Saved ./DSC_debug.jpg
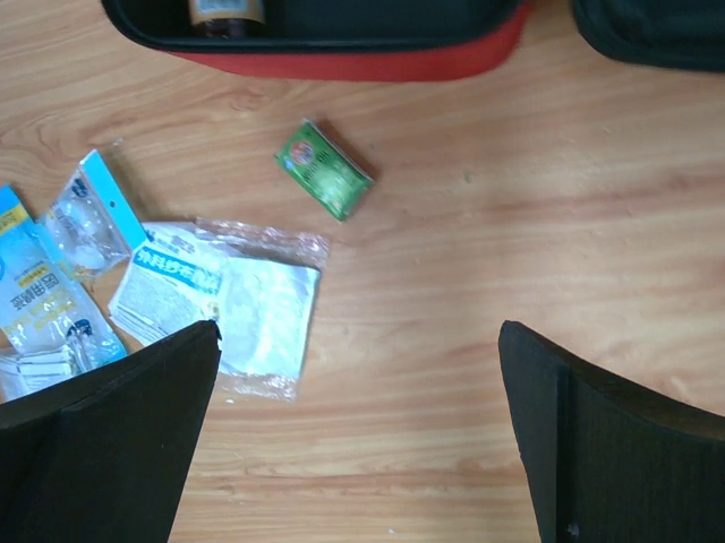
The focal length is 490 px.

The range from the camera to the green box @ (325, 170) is 314 millimetres.
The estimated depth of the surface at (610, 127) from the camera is 285 millimetres.
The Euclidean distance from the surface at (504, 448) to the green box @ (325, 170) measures 231 millimetres.
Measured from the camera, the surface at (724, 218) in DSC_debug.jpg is 280 millimetres away.
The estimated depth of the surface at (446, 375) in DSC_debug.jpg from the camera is 343 millimetres.
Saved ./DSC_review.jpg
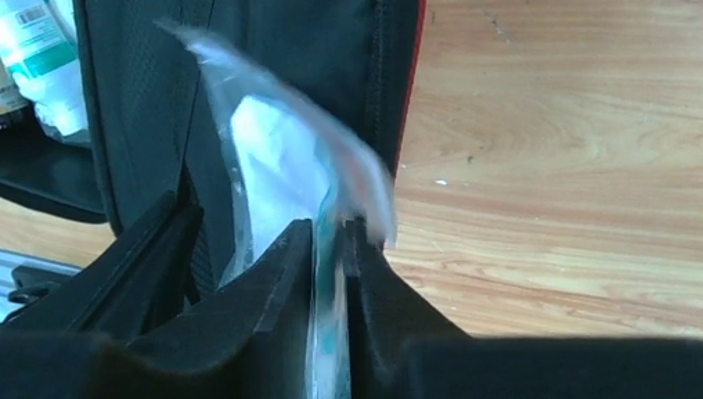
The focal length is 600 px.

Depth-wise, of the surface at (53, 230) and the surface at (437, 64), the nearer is the surface at (437, 64).
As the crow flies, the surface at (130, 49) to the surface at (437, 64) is 167 millimetres.
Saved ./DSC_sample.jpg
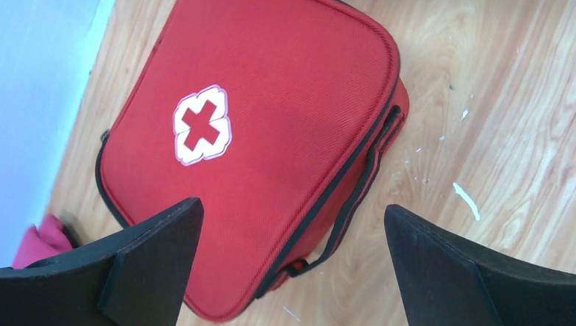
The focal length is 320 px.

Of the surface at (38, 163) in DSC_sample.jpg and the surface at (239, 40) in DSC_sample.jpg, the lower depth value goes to the surface at (239, 40) in DSC_sample.jpg.
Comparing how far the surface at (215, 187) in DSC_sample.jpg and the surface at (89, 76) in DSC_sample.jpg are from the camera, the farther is the surface at (89, 76) in DSC_sample.jpg.
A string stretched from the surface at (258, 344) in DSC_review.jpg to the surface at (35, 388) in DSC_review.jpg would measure 44 millimetres.
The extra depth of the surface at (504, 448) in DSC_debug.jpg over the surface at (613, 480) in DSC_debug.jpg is 268 millimetres.
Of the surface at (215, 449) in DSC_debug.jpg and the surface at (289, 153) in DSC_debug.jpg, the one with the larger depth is the surface at (215, 449) in DSC_debug.jpg.
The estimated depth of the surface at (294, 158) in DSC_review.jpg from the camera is 155 millimetres.
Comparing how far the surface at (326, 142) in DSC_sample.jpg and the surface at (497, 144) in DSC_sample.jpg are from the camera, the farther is the surface at (497, 144) in DSC_sample.jpg.
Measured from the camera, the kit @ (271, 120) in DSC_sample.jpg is 224 millimetres away.
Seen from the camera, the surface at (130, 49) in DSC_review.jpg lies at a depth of 259 millimetres.
